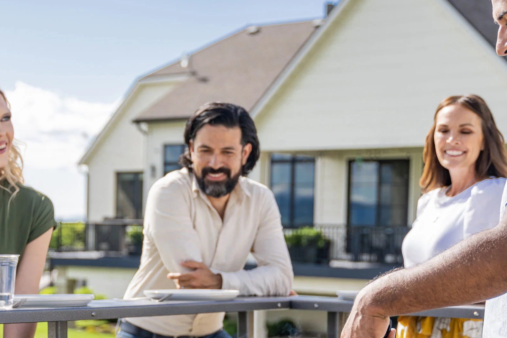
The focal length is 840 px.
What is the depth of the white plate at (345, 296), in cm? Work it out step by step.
Edge pixels: (336, 293), (358, 293)
Real size ≈ 9.4 cm
Apparent size = 358 - 336 = 22 px
Distance = focal length * real size / apparent size = 840 * 9.4 / 22 = 358.9 cm
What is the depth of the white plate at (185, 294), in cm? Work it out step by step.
Edge pixels: (144, 294), (239, 294)
Real size ≈ 36.7 cm
Apparent size = 239 - 144 = 95 px
Distance = focal length * real size / apparent size = 840 * 36.7 / 95 = 324.5 cm
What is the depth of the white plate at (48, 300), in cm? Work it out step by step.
Edge pixels: (13, 301), (93, 299)
Real size ≈ 26.1 cm
Apparent size = sqrt((93 - 13)^2 + (301 - 299)^2) = 80 px
Distance = focal length * real size / apparent size = 840 * 26.1 / 80 = 274.1 cm
